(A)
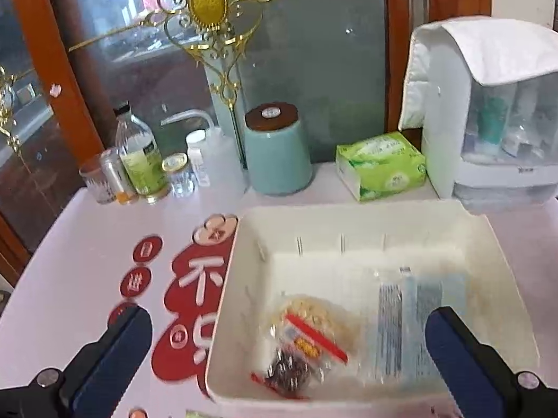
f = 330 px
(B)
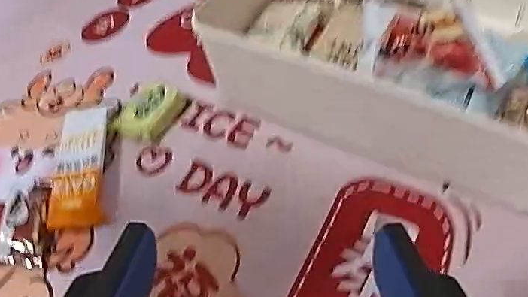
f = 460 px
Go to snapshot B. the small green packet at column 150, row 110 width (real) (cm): 6.1
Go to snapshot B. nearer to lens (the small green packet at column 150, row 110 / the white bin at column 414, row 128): white bin
